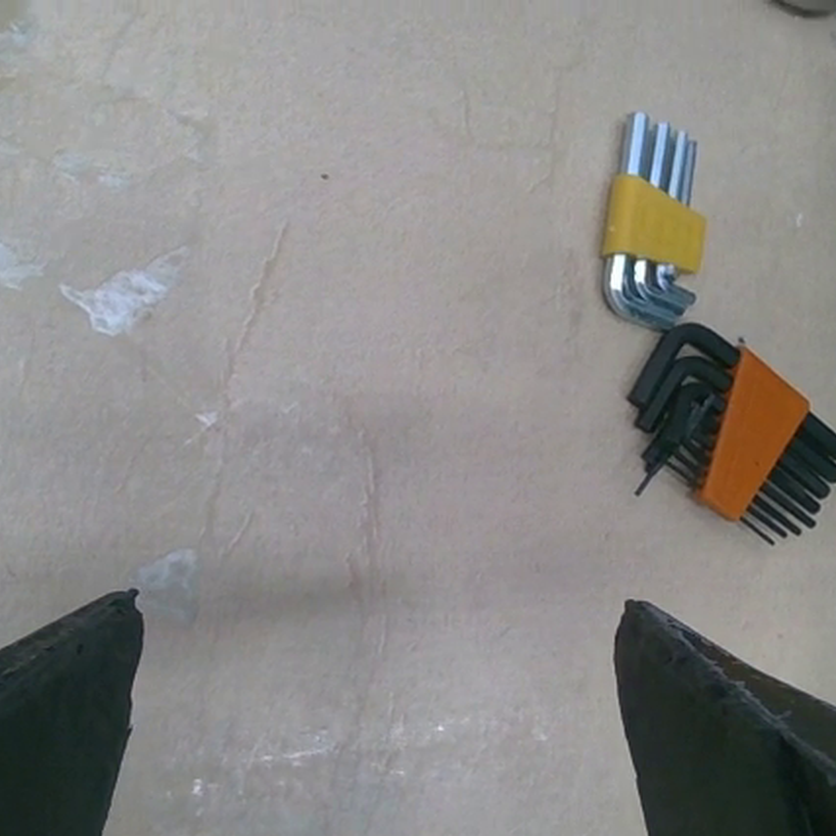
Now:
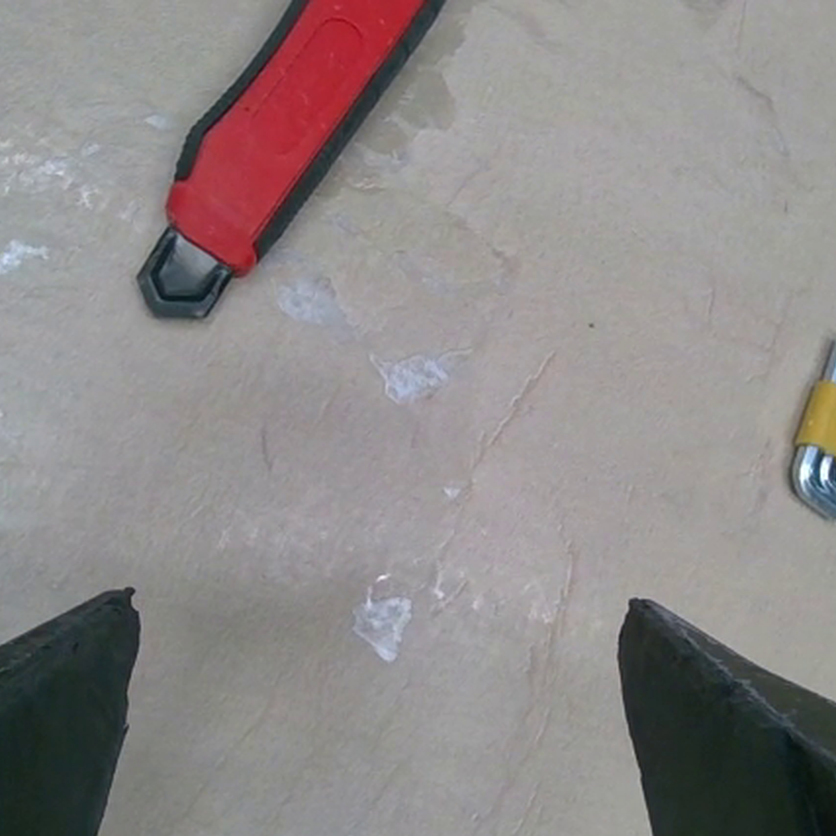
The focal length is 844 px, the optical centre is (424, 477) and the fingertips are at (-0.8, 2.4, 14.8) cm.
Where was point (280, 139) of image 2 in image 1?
out of view
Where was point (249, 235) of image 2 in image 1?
out of view
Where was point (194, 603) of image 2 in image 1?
out of view
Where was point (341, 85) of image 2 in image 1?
out of view
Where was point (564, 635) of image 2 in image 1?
[383, 534]
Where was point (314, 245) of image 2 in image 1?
out of view
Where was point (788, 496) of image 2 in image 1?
[604, 313]
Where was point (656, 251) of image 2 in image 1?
[384, 65]
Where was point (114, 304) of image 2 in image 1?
out of view
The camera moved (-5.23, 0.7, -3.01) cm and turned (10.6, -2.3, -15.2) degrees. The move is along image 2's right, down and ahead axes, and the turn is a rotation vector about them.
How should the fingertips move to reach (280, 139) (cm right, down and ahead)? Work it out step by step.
Same point in image 1: out of view, so can't triangulate
Depth by eye ≈ 21.4 cm
Right of the camera = (x - centre x) · depth / focal length = (280 - 424) · 21.4 / 844 = -3.7 cm
Down from the camera = (y - centre y) · depth / focal length = (139 - 477) · 21.4 / 844 = -8.6 cm
Offset = (right, down, depth) - fingertips = (-3.7, -8.6, 21.4) - (-0.8, 2.4, 14.8) = (-2.9, -11.0, 6.6) cm
Between the fingers? no
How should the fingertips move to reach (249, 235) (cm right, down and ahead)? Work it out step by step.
Same point in image 1: out of view, so can't triangulate
Depth by eye ≈ 21.3 cm
Right of the camera = (x - centre x) · depth / focal length = (249 - 424) · 21.3 / 844 = -4.4 cm
Down from the camera = (y - centre y) · depth / focal length = (235 - 477) · 21.3 / 844 = -6.1 cm
Offset = (right, down, depth) - fingertips = (-4.4, -6.1, 21.3) - (-0.8, 2.4, 14.8) = (-3.6, -8.5, 6.5) cm
Between the fingers? no
